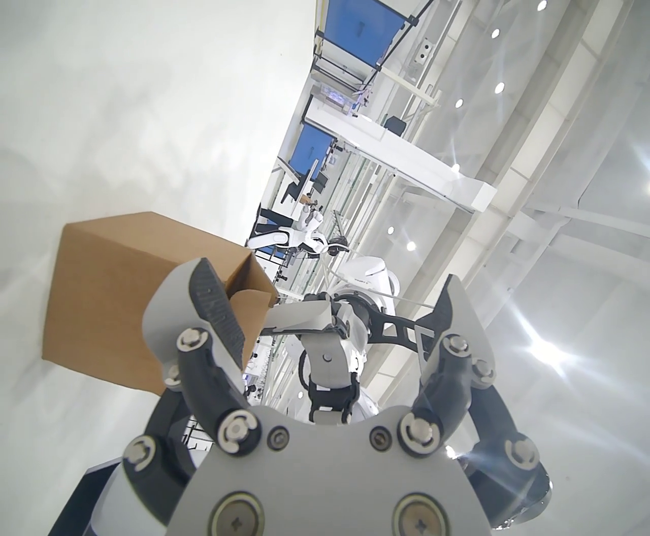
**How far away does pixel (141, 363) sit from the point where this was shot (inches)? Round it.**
approximately 5 in

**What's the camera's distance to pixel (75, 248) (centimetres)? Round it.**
approximately 11 cm

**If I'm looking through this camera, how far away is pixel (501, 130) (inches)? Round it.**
approximately 170 in

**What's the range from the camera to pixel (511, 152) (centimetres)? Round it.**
approximately 415 cm

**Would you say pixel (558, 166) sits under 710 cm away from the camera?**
yes

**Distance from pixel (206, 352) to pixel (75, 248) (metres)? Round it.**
approximately 0.10 m

